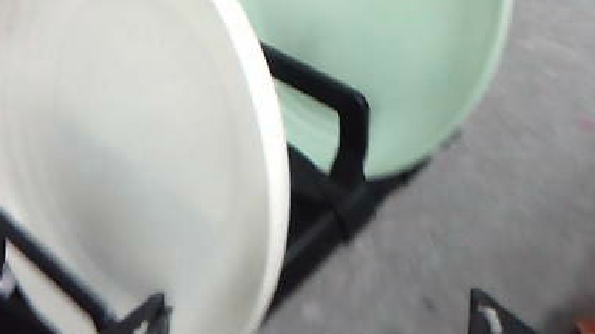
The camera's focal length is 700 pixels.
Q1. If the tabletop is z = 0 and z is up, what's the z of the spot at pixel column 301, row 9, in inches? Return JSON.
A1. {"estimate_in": 2.9}

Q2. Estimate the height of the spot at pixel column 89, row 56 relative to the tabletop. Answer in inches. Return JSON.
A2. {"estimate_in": 4.4}

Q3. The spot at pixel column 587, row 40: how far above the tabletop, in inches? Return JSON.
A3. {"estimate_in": 0.0}

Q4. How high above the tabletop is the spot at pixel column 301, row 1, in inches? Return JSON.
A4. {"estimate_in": 3.0}

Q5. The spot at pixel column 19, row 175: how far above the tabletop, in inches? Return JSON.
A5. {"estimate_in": 1.8}

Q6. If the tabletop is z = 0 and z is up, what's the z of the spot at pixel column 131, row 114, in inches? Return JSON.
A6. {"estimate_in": 3.9}

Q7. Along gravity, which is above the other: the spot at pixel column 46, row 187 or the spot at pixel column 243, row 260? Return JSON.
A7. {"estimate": "spot at pixel column 243, row 260"}

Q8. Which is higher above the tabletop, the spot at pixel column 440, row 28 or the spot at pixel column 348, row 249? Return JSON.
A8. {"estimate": "spot at pixel column 440, row 28"}

